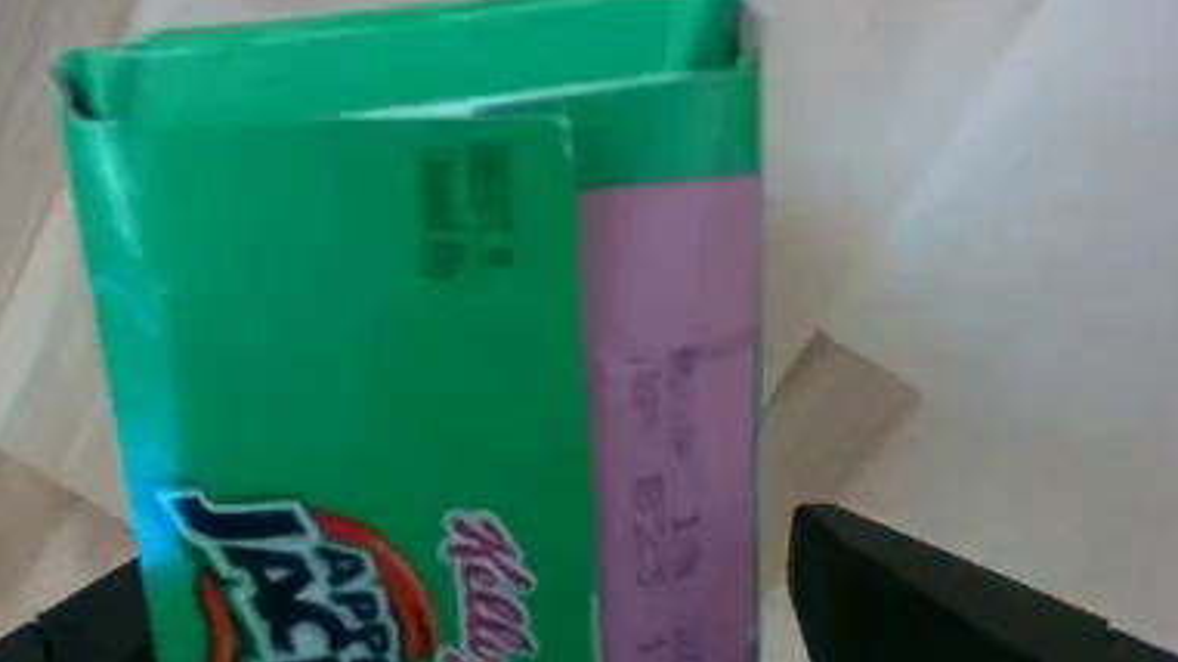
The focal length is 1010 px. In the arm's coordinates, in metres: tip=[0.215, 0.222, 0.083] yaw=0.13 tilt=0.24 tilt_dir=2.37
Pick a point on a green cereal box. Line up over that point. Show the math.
Green cereal box: at (409, 419)
Where the gripper would land: (540, 540)
Gap right in the image ≈ -0.005 m
Gap up in the image ≈ 0.024 m
Image right, in the arm's axes = (cos(yaw), sin(yaw)) = (cos(0.13), sin(0.13)) = (0.992, 0.130)
Image up, in the arm's axes = (-sin(yaw), cos(yaw)) = (-0.130, 0.992)
Move = gap right * image right + gap up * image up = -0.005 * (0.992, 0.130) + 0.024 * (-0.130, 0.992) = (-0.008, 0.023) m
New position = tip + move = (0.215, 0.222) + (-0.008, 0.023) = (0.207, 0.245) m
Distance to move = sqrt((-0.008)^2 + 0.023^2) = 0.024 m
Already lined up (within 0.02 m)? 0.024 >= 0.02, so no
